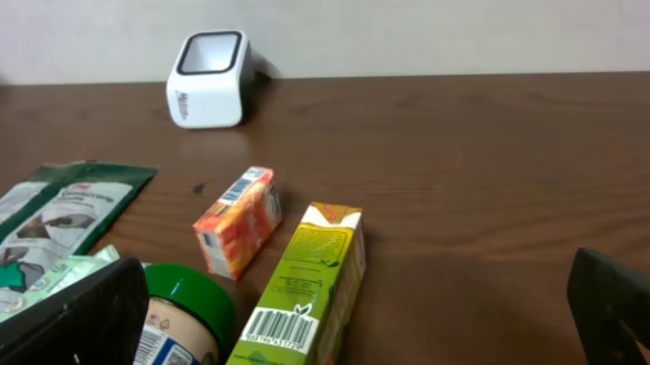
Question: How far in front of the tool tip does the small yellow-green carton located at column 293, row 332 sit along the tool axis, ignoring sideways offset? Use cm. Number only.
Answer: 7.5

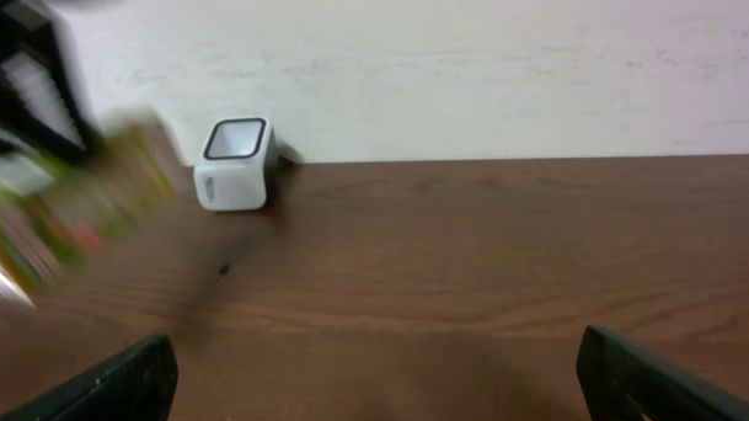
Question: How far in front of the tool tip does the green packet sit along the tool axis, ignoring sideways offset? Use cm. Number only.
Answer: 13.0

